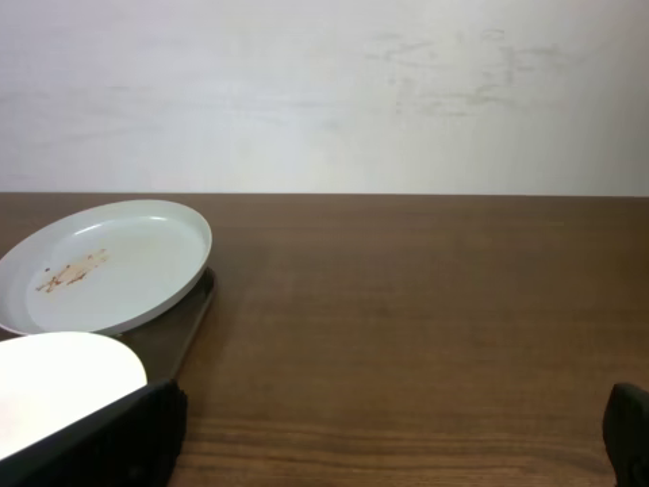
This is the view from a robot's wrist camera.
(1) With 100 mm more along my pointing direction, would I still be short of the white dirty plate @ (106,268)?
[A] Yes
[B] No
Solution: A
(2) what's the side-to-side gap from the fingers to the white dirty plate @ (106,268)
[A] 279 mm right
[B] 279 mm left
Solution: B
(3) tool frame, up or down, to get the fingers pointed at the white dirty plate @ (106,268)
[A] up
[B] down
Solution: B
